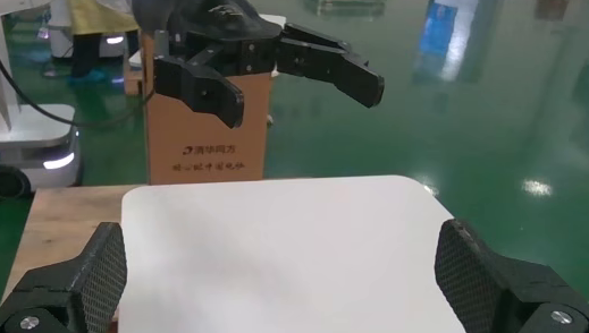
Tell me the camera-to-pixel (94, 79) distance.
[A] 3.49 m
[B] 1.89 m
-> A
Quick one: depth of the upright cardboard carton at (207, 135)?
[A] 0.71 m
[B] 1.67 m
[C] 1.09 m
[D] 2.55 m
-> B
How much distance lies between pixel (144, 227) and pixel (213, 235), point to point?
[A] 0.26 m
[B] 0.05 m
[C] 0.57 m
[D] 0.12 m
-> D
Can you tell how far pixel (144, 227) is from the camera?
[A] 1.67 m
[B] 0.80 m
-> B
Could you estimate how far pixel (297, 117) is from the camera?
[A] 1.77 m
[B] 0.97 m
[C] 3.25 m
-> C
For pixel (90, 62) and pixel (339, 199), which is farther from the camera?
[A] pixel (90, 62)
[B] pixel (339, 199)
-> A
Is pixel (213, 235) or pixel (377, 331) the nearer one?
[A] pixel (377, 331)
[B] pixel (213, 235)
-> A
